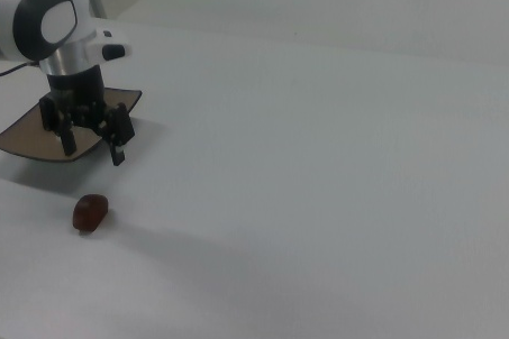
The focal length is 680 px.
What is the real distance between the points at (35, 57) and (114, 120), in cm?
18.0
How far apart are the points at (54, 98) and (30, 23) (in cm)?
19.5
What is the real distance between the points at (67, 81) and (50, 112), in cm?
11.1
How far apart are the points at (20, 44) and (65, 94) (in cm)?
16.2
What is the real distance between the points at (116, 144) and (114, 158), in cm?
2.7
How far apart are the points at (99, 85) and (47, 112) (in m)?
0.110
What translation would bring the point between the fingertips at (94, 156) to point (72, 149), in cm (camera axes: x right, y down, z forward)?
-4.0, -0.9, 1.5
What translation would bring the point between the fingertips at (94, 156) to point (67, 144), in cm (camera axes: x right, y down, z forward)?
-4.4, -1.9, 0.3
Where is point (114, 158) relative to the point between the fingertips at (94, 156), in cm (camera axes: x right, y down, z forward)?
3.8, 0.0, -3.3
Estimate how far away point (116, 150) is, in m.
1.038
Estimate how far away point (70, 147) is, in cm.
108.5
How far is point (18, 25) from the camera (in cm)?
82.4
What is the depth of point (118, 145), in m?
1.032
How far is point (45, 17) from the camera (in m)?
0.843
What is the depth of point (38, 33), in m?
0.839
